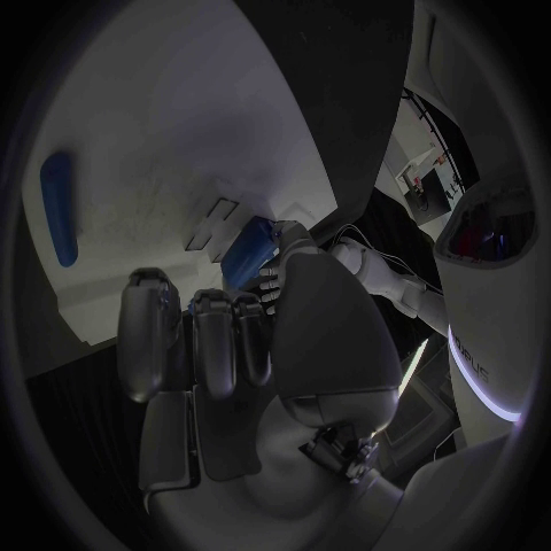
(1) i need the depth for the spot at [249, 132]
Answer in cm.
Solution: ~7.5 cm.
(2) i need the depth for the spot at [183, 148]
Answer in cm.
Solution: ~6.1 cm.
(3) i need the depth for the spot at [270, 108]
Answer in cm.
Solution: ~6.6 cm.
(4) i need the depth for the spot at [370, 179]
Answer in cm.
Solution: ~25.9 cm.
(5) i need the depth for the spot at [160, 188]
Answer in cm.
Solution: ~7.1 cm.
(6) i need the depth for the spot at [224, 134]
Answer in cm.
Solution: ~6.8 cm.
